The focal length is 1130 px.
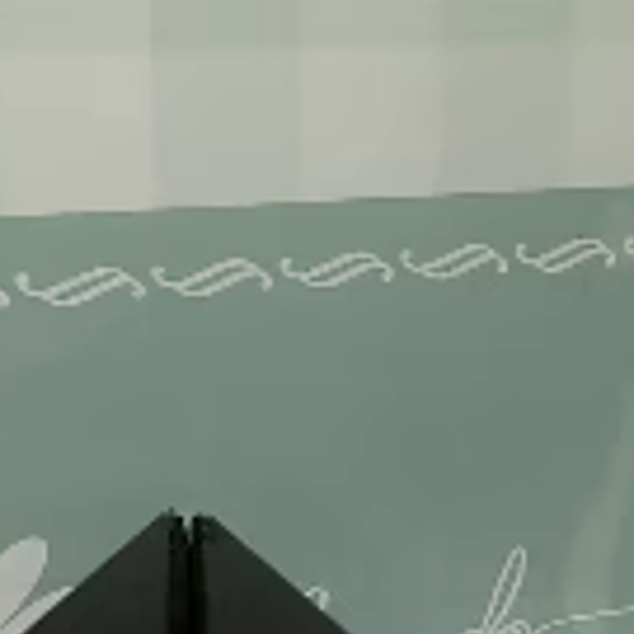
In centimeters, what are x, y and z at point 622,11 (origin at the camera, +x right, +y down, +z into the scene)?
(8.6, -8.7, 33.7)

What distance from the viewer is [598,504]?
0.362 meters

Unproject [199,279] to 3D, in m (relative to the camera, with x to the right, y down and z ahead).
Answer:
(-0.032, -0.010, 0.304)

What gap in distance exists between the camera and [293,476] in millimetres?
323

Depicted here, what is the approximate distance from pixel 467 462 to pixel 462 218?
0.073 metres

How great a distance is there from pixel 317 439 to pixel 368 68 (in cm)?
10.4

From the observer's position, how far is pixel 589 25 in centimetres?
33.5

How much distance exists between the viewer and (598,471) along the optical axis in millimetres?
360

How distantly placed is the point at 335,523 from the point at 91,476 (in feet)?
0.245

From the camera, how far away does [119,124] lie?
290 mm

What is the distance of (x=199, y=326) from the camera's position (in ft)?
1.003

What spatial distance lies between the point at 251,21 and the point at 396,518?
14.8cm

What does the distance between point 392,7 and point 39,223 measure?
11.1 cm

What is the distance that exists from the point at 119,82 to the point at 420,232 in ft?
0.311

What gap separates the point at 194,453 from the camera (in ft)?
1.020

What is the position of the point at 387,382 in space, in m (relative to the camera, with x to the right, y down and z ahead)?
(0.020, 0.019, 0.329)

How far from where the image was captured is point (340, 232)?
0.317 metres

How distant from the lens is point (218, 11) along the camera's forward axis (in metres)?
0.295
